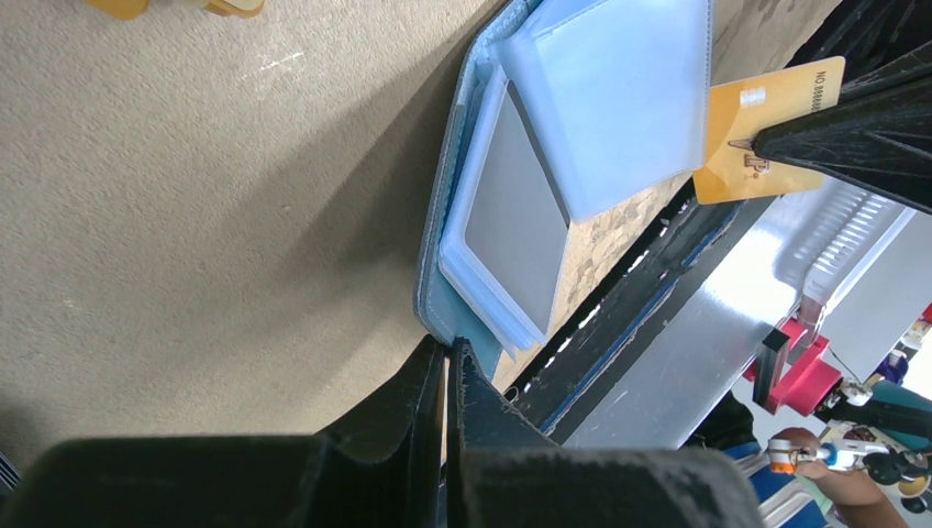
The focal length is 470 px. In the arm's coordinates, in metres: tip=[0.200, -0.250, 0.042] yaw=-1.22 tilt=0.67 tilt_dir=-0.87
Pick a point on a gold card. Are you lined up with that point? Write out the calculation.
Gold card: at (758, 101)
Going straight down, the gripper lands at: (390, 286)
Offset right in the picture ≈ 0.144 m
Offset up in the picture ≈ 0.054 m
Picture right, in the arm's axes = (cos(yaw), sin(yaw)) = (cos(-1.22), sin(-1.22)) = (0.344, -0.939)
Picture up, in the arm's axes = (-sin(yaw), cos(yaw)) = (0.939, 0.344)
Move = offset right · picture right + offset up · picture up = 0.144 · (0.344, -0.939) + 0.054 · (0.939, 0.344) = (0.100, -0.117) m
Target = tip + move = (0.200, -0.250) + (0.100, -0.117) = (0.300, -0.367) m
Length of the move = √(0.100² + (-0.117)²) = 0.154 m
Lined up (within 0.02 m)? 0.154 ≥ 0.02, so no
